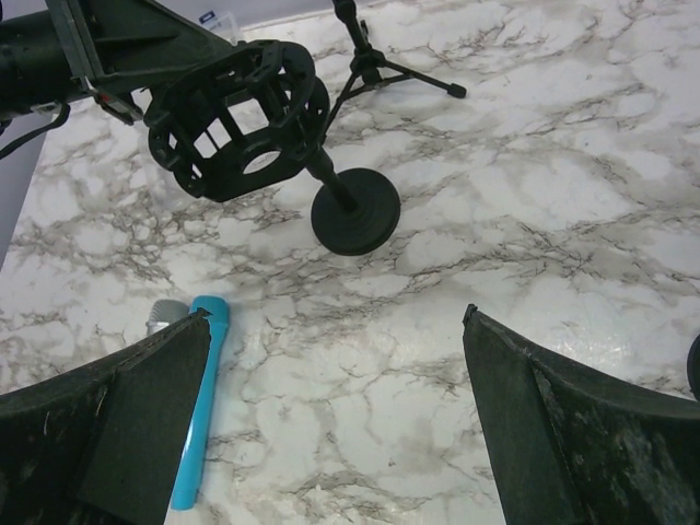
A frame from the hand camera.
### To tow the silver microphone toward the nearer side edge of the picture, do you pull it left?
Yes.

### Pushing it toward the image centre, which direction does the silver microphone go: right or left?
Right.

